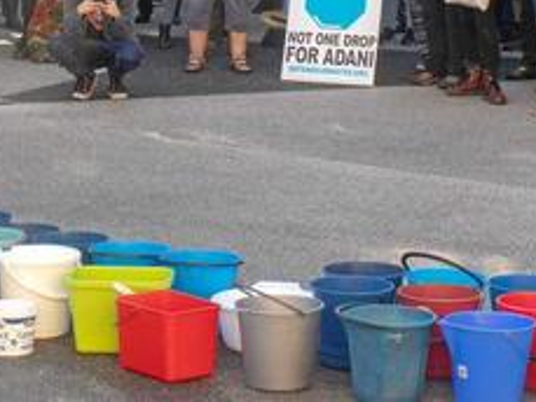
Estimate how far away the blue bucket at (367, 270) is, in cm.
1350.1
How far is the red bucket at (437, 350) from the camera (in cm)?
1250.1
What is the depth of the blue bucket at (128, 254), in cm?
1335.2
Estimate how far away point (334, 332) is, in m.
12.548
